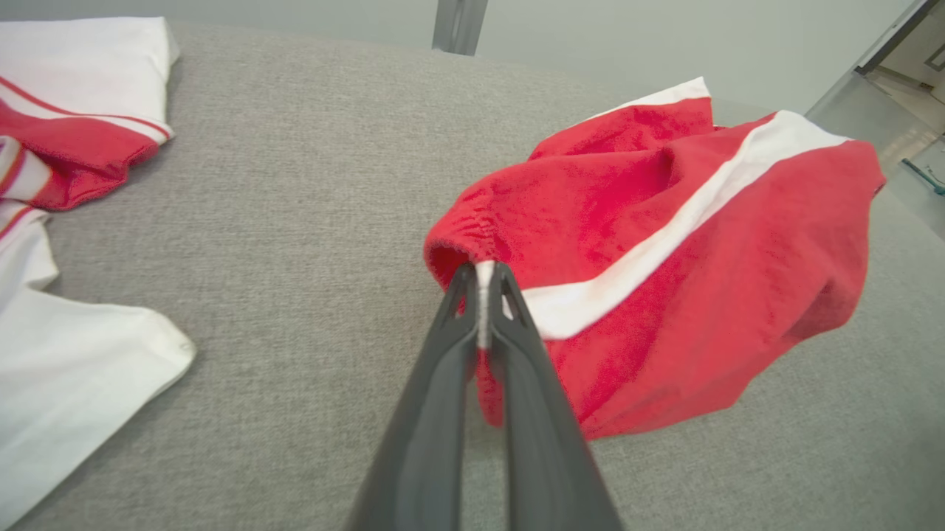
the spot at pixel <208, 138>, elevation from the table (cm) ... 0.0
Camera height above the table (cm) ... 15.2
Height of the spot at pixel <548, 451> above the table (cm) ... 9.3
